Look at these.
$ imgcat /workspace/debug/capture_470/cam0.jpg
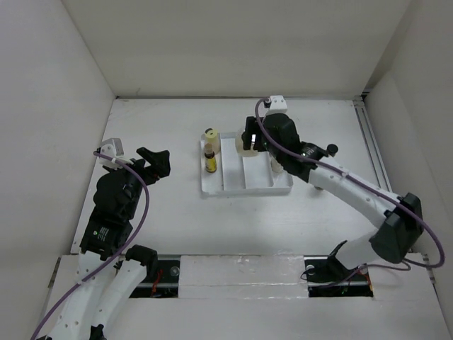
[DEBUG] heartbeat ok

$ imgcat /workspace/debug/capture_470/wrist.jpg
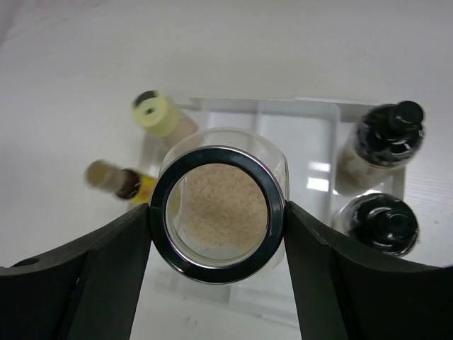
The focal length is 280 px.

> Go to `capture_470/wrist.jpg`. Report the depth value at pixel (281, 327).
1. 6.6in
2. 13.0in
2
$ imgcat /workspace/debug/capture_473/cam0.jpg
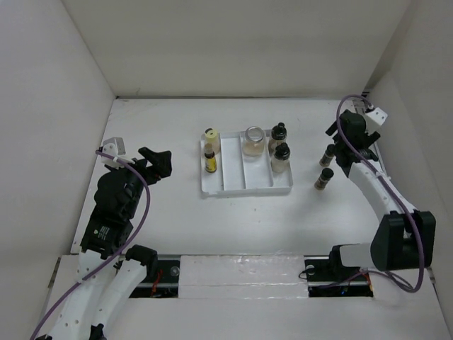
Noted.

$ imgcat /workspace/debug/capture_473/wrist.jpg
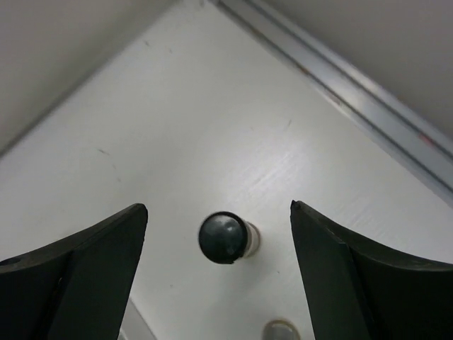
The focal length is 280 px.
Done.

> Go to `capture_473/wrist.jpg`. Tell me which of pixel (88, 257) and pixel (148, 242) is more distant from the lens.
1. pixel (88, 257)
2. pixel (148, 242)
2
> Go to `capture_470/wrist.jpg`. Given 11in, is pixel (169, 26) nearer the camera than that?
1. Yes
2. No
2
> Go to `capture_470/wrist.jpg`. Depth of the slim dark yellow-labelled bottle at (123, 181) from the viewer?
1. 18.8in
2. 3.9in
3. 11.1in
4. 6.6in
3
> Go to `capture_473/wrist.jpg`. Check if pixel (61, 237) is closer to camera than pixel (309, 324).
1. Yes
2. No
2
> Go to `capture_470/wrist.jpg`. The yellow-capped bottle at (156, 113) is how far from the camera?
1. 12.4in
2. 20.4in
1
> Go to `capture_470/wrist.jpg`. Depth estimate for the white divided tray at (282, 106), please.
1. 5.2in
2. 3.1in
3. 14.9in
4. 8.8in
3
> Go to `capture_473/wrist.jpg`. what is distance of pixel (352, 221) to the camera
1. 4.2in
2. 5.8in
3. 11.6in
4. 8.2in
3
